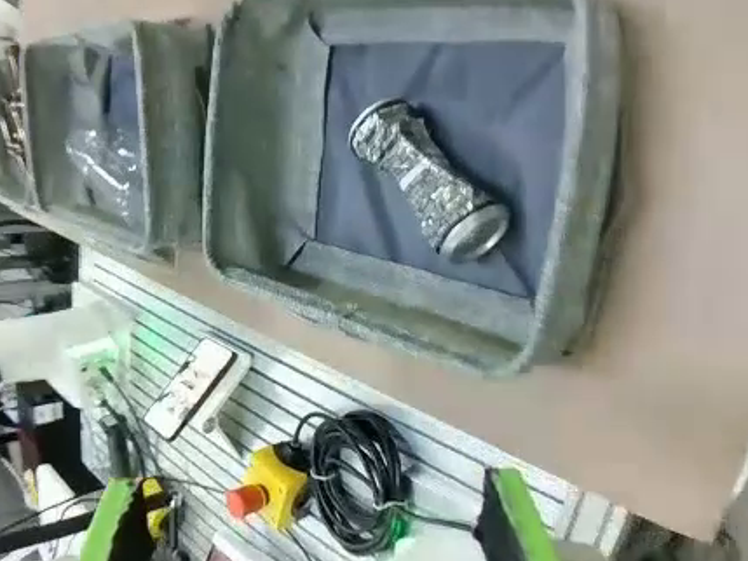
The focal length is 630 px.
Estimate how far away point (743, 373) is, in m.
0.287
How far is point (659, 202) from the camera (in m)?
0.314
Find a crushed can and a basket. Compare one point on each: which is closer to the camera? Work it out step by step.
Crushed can: at (431, 176), depth ≈ 37.8 cm
Basket: at (267, 138), depth ≈ 49.9 cm
Depths: 37.8 < 49.9
Answer: crushed can
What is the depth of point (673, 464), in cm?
32.2
